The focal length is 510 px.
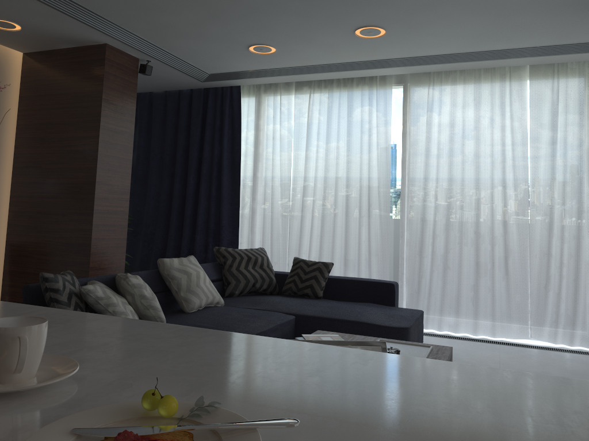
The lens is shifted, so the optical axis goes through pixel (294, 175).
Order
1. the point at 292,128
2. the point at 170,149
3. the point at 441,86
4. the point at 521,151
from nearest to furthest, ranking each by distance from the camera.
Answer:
1. the point at 521,151
2. the point at 441,86
3. the point at 292,128
4. the point at 170,149

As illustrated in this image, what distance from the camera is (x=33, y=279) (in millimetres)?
4651

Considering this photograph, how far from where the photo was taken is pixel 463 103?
16.3 feet

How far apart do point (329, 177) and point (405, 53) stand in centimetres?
158

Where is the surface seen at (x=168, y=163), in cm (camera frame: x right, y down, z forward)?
(-153, -14, 617)

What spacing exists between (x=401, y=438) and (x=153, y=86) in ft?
19.6

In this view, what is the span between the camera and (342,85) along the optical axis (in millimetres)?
5554

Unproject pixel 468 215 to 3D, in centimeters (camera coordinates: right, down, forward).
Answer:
(168, 38, 491)

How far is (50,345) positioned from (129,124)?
4.19m

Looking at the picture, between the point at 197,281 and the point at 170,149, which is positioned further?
the point at 170,149

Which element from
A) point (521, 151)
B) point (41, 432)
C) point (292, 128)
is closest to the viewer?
point (41, 432)

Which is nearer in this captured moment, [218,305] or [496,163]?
[218,305]

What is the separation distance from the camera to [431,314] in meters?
4.92

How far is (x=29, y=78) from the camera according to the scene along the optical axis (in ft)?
16.2

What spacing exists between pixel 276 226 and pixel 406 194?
4.82ft

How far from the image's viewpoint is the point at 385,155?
5275mm

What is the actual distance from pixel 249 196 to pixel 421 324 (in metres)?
2.51

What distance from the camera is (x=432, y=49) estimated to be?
14.6ft

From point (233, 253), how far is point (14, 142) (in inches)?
97.8

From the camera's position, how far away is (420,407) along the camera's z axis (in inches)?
27.5

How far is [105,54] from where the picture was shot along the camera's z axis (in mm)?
4598

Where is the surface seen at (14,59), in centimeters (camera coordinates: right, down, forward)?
(-279, -115, 505)

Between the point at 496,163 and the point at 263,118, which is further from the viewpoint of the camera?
the point at 263,118
